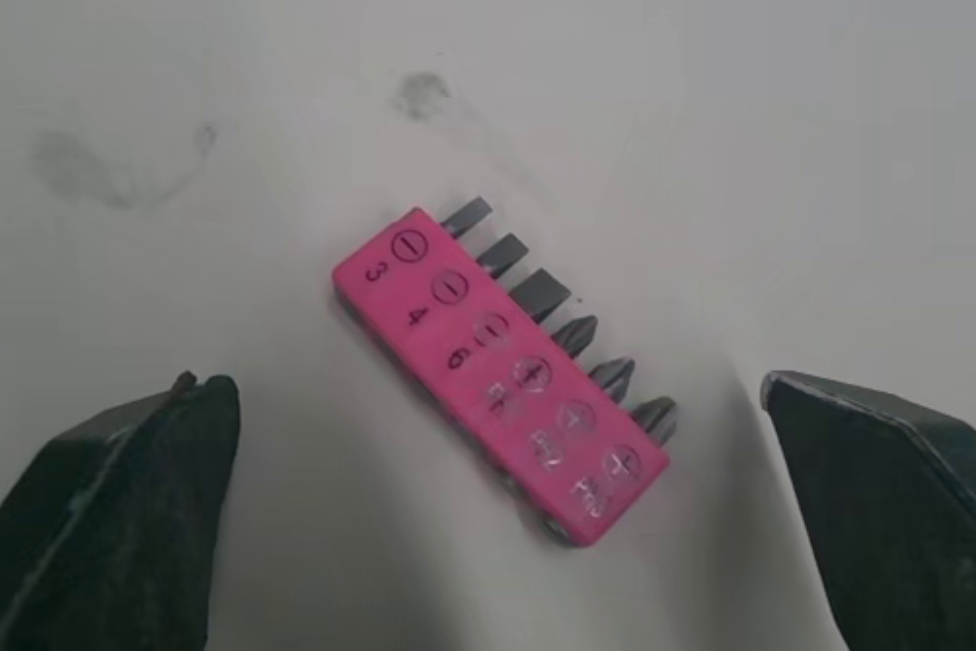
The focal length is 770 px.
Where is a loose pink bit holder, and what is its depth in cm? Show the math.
Location: (497, 371)
Edge pixels: (392, 224), (635, 495)
Span in pixels = sqrt((635 - 392)**2 + (495 - 224)**2) = 364 px
Actual span ~ 4.8 cm
Distance = focal length * actual span / span in pixels = 770 * 4.8 / 364 = 10.2 cm
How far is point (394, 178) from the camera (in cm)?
12.1
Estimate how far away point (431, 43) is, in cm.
13.1
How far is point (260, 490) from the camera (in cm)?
10.1
